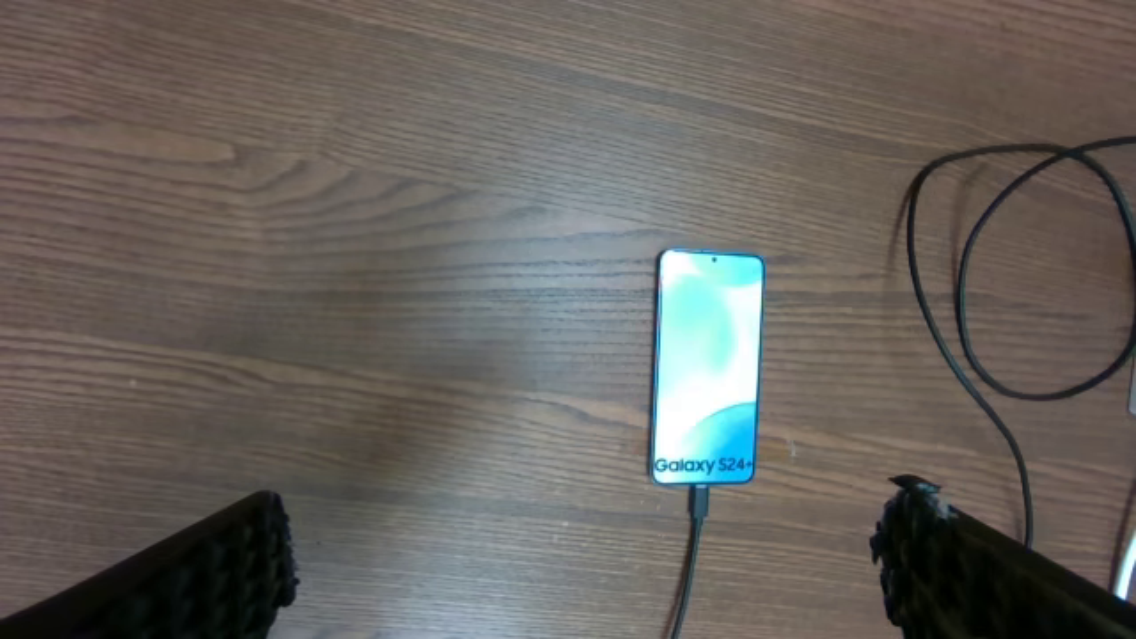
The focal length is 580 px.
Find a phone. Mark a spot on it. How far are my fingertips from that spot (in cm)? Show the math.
Where the fingertips would meet: pixel (563, 525), depth ≈ 9.5 cm
Phone: pixel (712, 283), depth ≈ 38.6 cm
Forward = object depth - fingertip depth = 38.6 - 9.5 = 29.1 cm
Right of the fingertips ≈ 9.7 cm
Down from the fingertips ≈ -5.9 cm
Total distance = √(forward² + right² + down²) = √(29.1² + 9.7² + (-5.9)²) = 31.2 cm
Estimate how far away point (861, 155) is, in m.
0.41
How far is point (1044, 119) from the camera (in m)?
0.44
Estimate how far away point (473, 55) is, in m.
0.36
